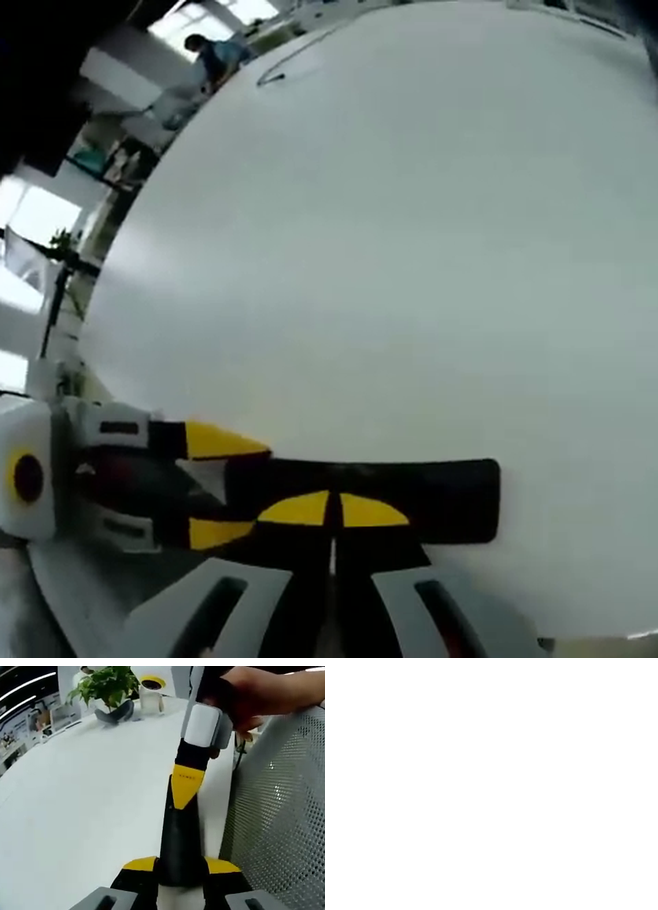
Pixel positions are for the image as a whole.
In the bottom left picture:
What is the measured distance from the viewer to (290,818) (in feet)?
0.271

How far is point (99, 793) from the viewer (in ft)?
0.709

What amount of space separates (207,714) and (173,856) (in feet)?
0.390

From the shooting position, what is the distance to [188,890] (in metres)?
0.103

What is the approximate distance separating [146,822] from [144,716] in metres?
0.538

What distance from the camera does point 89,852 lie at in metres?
0.141

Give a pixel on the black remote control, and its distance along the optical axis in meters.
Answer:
[176, 835], 0.127 meters

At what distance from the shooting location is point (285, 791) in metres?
0.099

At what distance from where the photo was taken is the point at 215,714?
92 mm

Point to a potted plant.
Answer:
[109,683]

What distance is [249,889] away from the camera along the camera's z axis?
5.5 centimetres

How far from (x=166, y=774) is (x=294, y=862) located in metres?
0.211

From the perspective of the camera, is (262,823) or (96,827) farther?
(96,827)

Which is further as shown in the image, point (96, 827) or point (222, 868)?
point (96, 827)

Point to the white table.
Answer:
(79, 802)

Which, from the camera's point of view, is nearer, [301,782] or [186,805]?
[301,782]

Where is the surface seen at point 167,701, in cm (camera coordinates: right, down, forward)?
(2.1, -65.3, 94.8)

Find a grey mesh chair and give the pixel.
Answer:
(310,815)

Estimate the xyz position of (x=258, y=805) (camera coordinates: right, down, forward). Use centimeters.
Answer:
(10.4, 2.0, 13.1)

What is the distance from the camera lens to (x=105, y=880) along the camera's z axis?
0.378 feet

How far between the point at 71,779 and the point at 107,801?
134 millimetres
